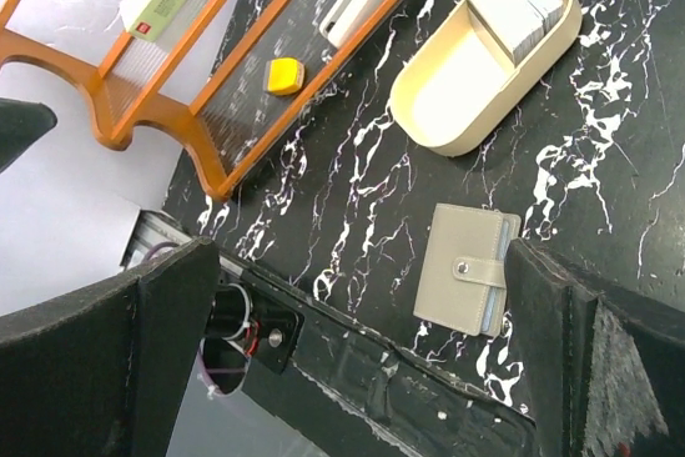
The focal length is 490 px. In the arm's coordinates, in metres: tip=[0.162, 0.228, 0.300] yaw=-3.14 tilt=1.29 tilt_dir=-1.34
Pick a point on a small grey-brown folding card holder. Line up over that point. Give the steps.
Small grey-brown folding card holder: at (463, 284)
Going straight down, the gripper lands at: (603, 311)
Gap right in the image ≈ -0.103 m
Gap up in the image ≈ 0.027 m
Image right, in the arm's axes = (cos(yaw), sin(yaw)) = (cos(-3.14), sin(-3.14)) = (-1.000, -0.002)
Image up, in the arm's axes = (-sin(yaw), cos(yaw)) = (0.002, -1.000)
Move = gap right * image right + gap up * image up = -0.103 * (-1.000, -0.002) + 0.027 * (0.002, -1.000) = (0.103, -0.027) m
Target = tip + move = (0.162, 0.228) + (0.103, -0.027) = (0.265, 0.201) m
Length of the move = sqrt(0.103^2 + (-0.027)^2) = 0.106 m
Lined up to begin with (within 0.02 m)? 0.106 >= 0.02, so no
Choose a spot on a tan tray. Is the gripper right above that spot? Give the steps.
Tan tray: at (459, 84)
Going straight down, the gripper lands at: (603, 311)
Gap right in the image ≈ -0.101 m
Gap up in the image ≈ 0.224 m
Image right, in the arm's axes = (cos(yaw), sin(yaw)) = (cos(-3.14), sin(-3.14)) = (-1.000, -0.002)
Image up, in the arm's axes = (-sin(yaw), cos(yaw)) = (0.002, -1.000)
Move = gap right * image right + gap up * image up = -0.101 * (-1.000, -0.002) + 0.224 * (0.002, -1.000) = (0.101, -0.224) m
Target = tip + move = (0.162, 0.228) + (0.101, -0.224) = (0.263, 0.004) m
Length of the move = sqrt(0.101^2 + (-0.224)^2) = 0.246 m
Lined up (within 0.02 m)? 0.246 >= 0.02, so no
